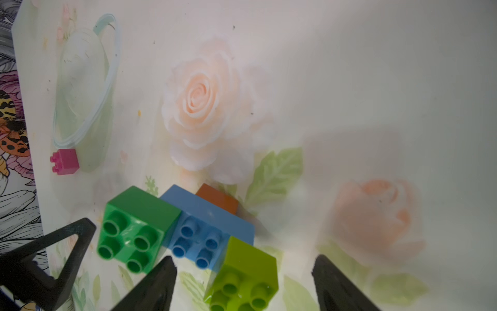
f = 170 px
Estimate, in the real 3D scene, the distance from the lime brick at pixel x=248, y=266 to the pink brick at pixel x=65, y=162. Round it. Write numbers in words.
thirty-four centimetres
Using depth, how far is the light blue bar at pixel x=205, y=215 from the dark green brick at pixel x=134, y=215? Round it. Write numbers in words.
four centimetres
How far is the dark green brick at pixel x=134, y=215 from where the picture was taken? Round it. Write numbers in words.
nine centimetres
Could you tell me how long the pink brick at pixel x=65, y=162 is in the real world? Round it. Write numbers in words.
four centimetres
